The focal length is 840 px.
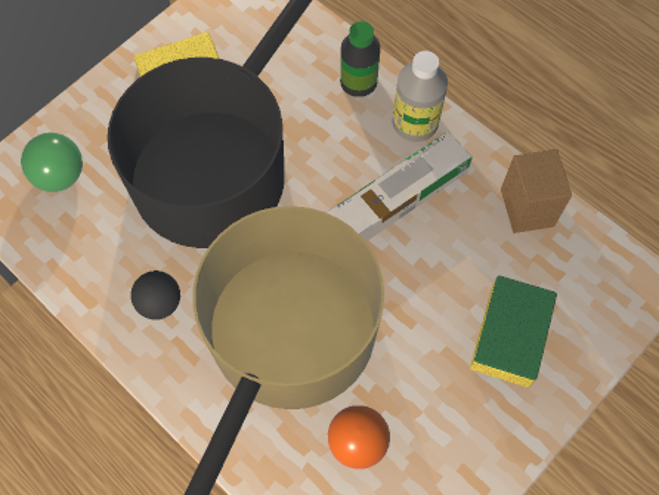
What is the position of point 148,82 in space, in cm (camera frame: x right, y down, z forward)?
(-21.5, -19.7, 99.8)

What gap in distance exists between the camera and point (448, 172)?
1020 millimetres

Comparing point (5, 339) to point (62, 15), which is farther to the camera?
point (5, 339)

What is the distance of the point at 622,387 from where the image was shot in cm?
173.2

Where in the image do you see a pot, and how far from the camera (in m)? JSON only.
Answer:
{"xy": [281, 322], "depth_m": 0.980}

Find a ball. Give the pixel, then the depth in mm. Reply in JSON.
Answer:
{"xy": [52, 161], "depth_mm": 995}

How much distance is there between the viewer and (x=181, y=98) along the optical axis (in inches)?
41.56

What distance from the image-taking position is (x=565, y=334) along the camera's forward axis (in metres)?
0.979

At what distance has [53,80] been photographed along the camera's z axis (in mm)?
1490

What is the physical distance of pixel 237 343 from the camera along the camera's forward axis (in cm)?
97.0

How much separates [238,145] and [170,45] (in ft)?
0.560

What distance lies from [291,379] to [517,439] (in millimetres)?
258

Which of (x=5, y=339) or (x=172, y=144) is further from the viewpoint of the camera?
(x=5, y=339)

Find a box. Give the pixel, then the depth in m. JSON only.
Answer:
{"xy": [404, 186], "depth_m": 1.012}

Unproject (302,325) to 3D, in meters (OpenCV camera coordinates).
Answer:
(-0.032, 0.091, 0.979)

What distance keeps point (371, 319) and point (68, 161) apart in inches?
16.07

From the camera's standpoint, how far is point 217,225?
0.967 m

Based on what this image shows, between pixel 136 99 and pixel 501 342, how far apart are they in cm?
50.9

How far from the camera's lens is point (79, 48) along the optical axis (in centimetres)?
148.6
